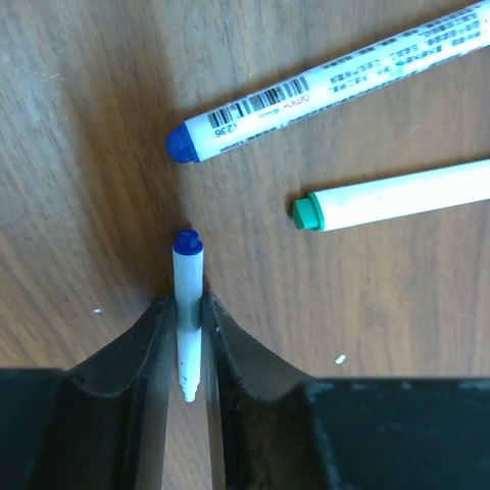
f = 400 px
From the fingertips, how far forward (along the gripper axis) is the pen at [478, 26]? (in inches) A rough figure will do.
1 inch

Left/right offset of the pen at [478, 26] with respect to the end effector?
[A] right 3 inches [B] left 3 inches
A

whats the distance gripper tips -> the small cap at [307, 214]
[A] 4 inches [B] 2 inches [C] 1 inch
B

Would moving the gripper 0.9 inches in its pointing direction leave it still before the blue cap at [181, 148]?
[A] Yes [B] No
B

